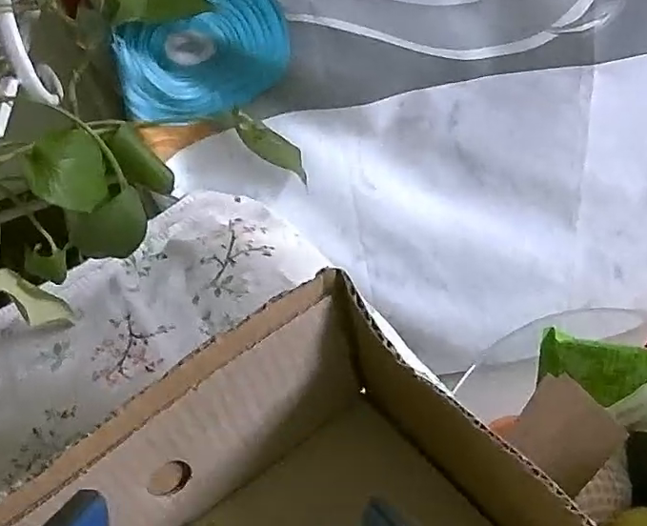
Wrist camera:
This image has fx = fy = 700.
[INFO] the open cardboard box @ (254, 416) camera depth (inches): 11.1
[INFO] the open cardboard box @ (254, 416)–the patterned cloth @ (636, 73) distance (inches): 14.7
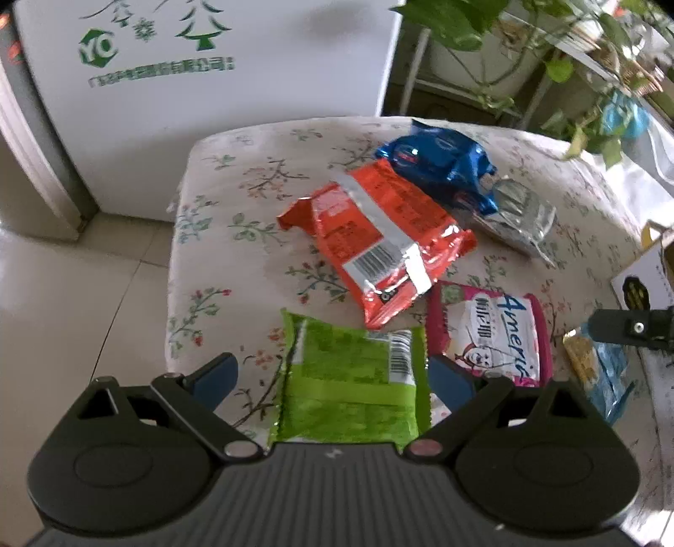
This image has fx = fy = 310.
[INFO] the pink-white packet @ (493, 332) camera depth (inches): 6.6
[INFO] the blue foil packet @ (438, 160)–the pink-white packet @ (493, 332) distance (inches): 5.0
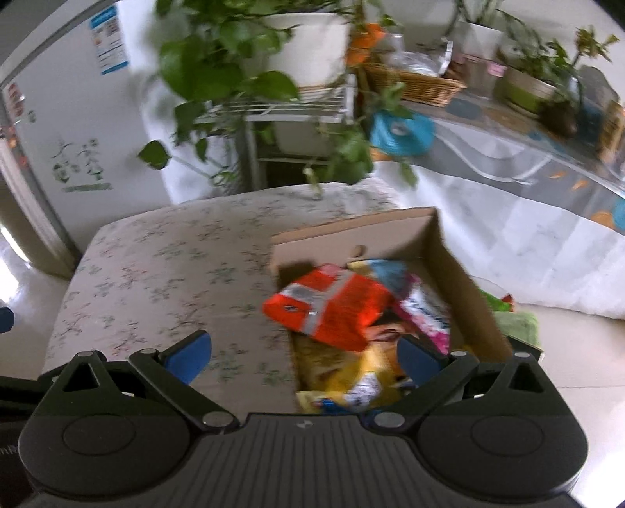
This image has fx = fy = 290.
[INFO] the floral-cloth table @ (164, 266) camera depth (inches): 15.5
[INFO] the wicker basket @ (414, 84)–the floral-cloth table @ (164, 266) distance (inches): 20.1
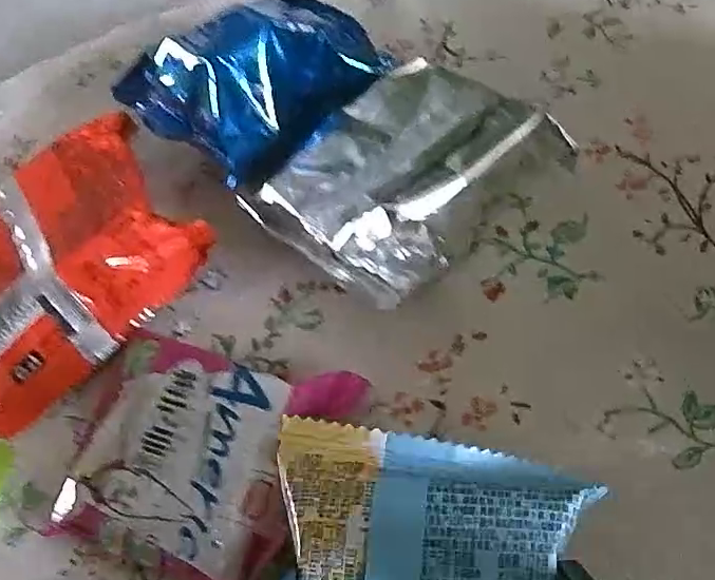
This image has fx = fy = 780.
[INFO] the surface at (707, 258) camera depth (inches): 8.4
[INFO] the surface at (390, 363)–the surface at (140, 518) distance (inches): 3.2
